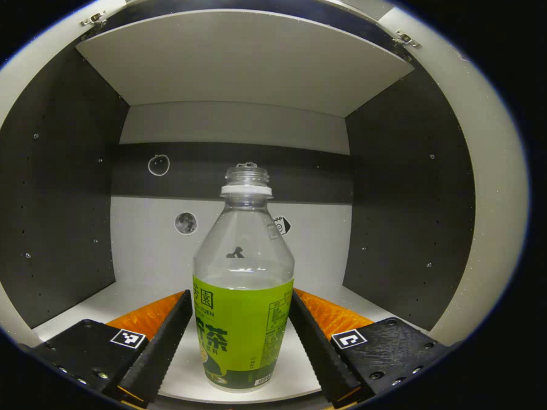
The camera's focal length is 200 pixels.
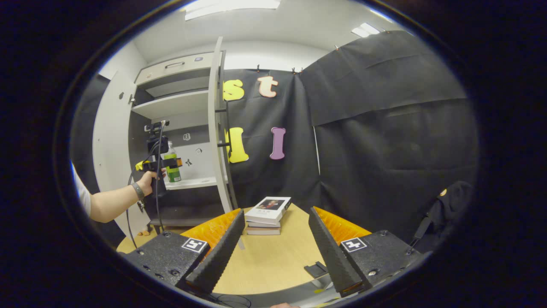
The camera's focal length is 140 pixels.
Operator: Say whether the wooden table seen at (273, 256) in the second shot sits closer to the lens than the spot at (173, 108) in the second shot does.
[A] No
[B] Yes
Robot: [B] Yes
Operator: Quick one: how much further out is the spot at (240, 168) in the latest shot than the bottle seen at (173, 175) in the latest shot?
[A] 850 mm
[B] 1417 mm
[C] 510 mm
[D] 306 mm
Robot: [C] 510 mm
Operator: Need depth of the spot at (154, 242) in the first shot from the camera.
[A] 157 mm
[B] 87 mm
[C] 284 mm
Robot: [C] 284 mm
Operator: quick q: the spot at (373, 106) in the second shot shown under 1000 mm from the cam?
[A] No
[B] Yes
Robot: [B] Yes
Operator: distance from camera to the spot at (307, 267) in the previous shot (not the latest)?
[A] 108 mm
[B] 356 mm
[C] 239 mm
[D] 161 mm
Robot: [B] 356 mm
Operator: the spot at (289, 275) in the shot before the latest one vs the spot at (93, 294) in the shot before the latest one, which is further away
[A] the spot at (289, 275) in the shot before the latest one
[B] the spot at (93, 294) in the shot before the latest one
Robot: [B] the spot at (93, 294) in the shot before the latest one
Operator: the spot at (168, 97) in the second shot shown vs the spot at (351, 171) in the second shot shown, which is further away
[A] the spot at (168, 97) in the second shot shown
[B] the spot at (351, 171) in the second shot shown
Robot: [B] the spot at (351, 171) in the second shot shown
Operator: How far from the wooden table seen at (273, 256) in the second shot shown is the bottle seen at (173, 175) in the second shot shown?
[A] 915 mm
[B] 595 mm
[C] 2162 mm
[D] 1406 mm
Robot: [B] 595 mm
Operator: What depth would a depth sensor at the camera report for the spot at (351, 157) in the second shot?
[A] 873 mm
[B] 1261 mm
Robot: [A] 873 mm
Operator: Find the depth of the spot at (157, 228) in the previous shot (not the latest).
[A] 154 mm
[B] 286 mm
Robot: [B] 286 mm
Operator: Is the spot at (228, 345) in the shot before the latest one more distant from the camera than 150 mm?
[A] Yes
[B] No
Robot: [B] No
